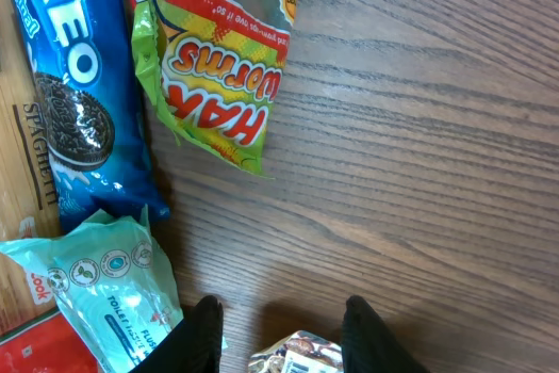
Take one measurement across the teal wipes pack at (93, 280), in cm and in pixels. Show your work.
True size ≈ 5.9 cm
Edge pixels: (60, 310), (149, 233)
Size in the image = √((149 - 60)² + (310 - 233)²) = 118 px
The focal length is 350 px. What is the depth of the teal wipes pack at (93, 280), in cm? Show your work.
Depth = focal length × true size / size in the image = 350 × 5.9 / 118 = 17.5 cm
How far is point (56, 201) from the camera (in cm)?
18.9
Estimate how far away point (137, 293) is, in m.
0.180
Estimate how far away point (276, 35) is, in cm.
15.8
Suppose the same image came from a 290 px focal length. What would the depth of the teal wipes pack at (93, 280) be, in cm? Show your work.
Depth = focal length × true size / size in the image = 290 × 5.9 / 118 = 14.5 cm
